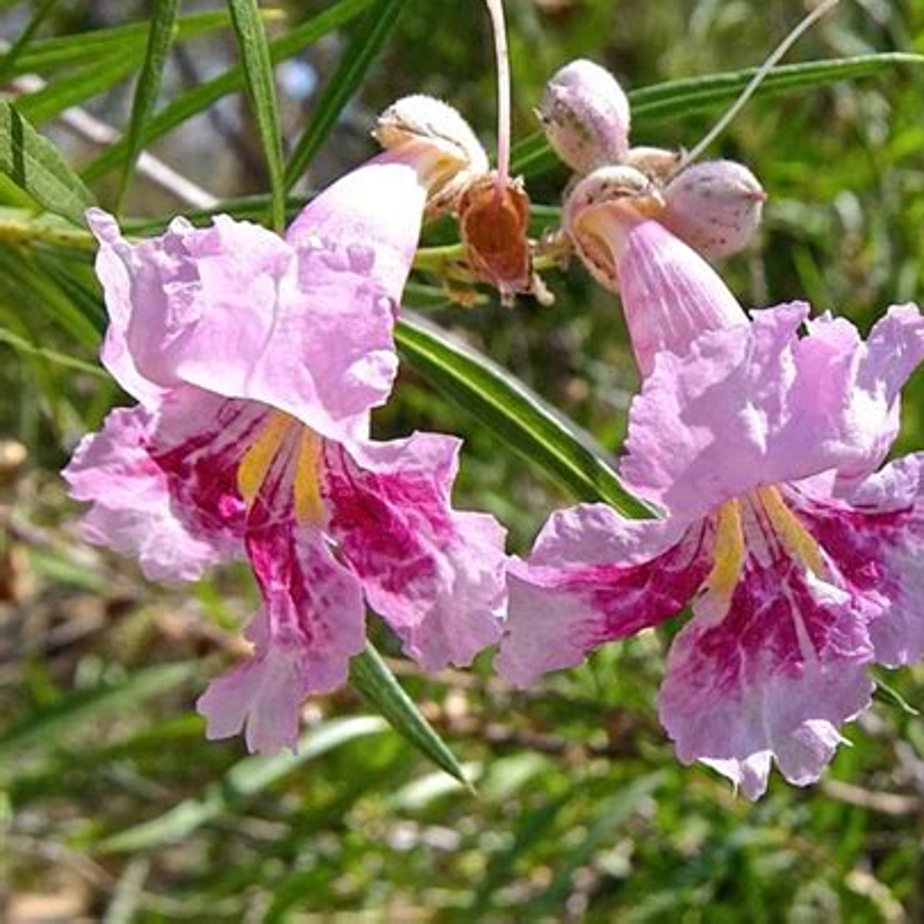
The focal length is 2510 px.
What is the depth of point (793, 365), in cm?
18.5
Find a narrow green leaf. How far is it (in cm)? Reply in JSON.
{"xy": [715, 94], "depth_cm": 21.7}
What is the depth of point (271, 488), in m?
0.192
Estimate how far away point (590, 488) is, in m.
0.198
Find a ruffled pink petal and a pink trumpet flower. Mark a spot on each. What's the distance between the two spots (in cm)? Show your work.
Ruffled pink petal: pixel (269, 303), depth ≈ 18.0 cm
Pink trumpet flower: pixel (761, 520), depth ≈ 19.7 cm
Gap across the image ≈ 4.0 cm
Depth gap = 19.7 - 18.0 = 1.7 cm
Total distance = √(gap across the image² + depth gap²) = √(4.0² + 1.7²) = 4.3 cm
